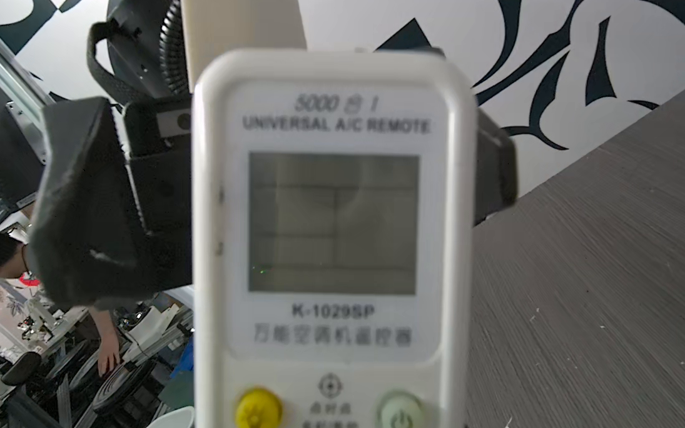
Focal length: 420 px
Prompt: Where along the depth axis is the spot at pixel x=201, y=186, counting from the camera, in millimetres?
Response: It's about 71 mm away.

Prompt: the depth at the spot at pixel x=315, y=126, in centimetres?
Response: I'd estimate 6.9 cm.

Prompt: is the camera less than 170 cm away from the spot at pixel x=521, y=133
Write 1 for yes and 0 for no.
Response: 1

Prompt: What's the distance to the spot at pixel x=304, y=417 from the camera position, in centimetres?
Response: Around 7.3 cm.

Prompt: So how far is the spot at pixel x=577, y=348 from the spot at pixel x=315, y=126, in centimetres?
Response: That's roughly 41.7 cm.

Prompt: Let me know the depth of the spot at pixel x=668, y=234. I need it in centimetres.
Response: Around 42.8 cm.

